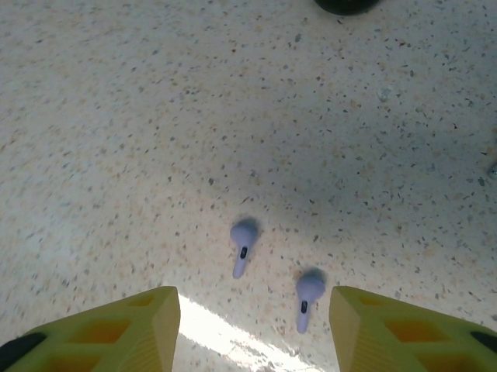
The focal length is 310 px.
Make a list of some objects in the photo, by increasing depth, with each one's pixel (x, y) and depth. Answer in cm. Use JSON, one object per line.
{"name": "lavender wireless earbud", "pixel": [310, 287], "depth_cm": 17.0}
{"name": "lavender wireless earbud", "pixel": [245, 233], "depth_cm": 17.9}

